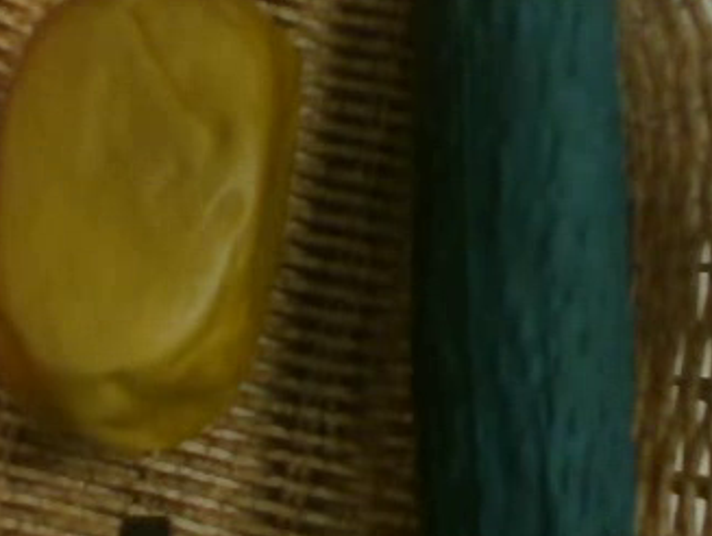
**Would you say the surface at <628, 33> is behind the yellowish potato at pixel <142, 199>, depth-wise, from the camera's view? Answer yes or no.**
yes

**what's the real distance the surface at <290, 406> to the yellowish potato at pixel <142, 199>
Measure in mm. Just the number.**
67

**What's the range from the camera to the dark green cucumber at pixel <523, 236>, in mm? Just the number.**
227

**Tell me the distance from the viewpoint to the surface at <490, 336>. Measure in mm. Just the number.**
222

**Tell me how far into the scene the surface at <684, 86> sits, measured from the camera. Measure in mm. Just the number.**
275

